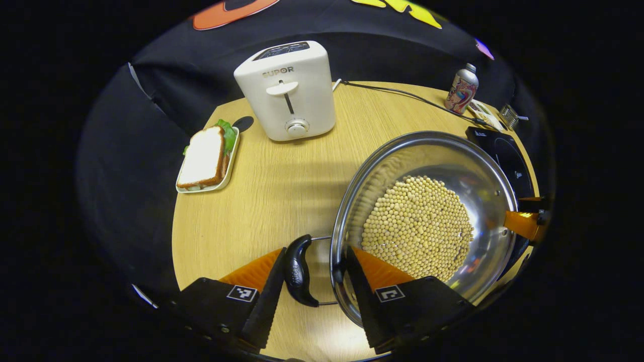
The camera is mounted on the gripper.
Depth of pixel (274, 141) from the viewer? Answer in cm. 26.9 cm.
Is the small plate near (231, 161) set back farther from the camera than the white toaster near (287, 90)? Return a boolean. True
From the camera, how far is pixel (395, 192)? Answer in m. 0.191 m.
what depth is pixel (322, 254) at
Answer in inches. 7.1 in.
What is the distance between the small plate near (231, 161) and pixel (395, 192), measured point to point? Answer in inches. 10.2 in.
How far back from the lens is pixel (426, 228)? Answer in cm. 16.9 cm.
